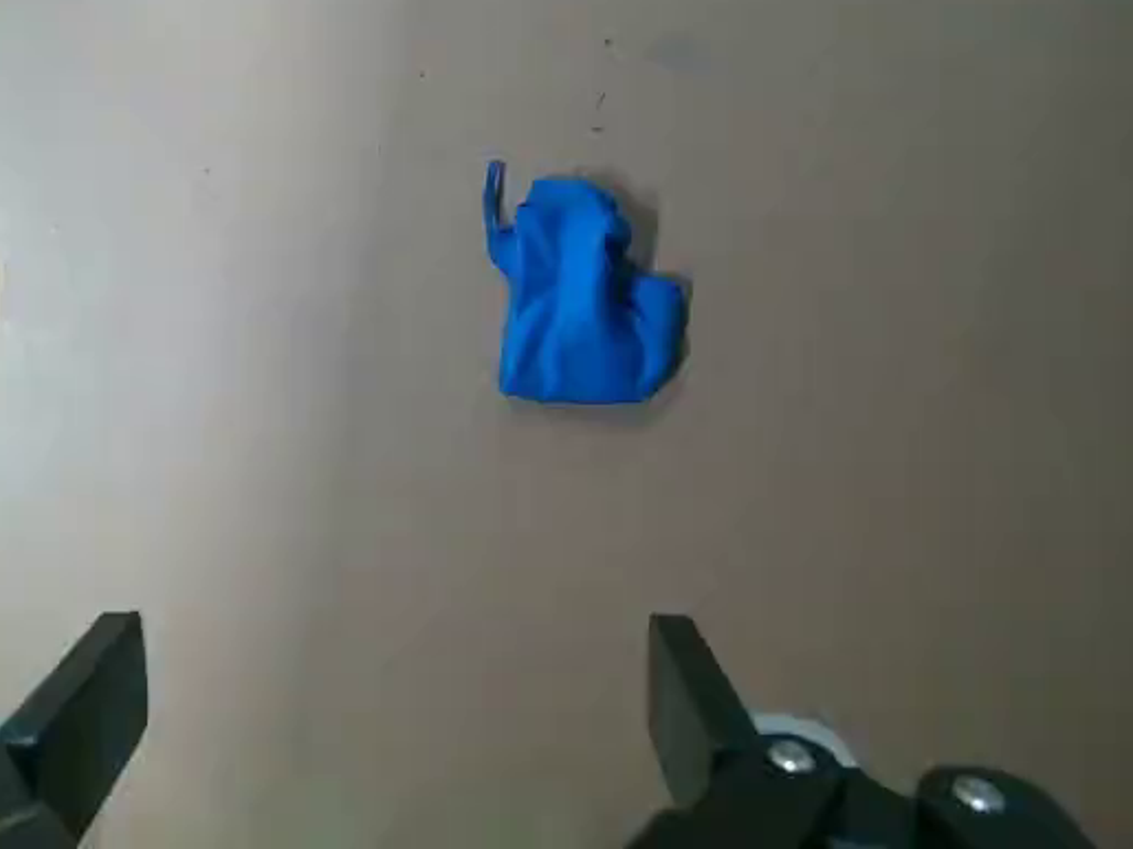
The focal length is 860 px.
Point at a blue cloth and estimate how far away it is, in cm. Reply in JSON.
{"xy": [595, 326], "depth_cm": 54.3}
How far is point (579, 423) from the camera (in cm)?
58.4
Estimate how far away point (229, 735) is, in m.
0.621
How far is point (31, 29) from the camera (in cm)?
55.6
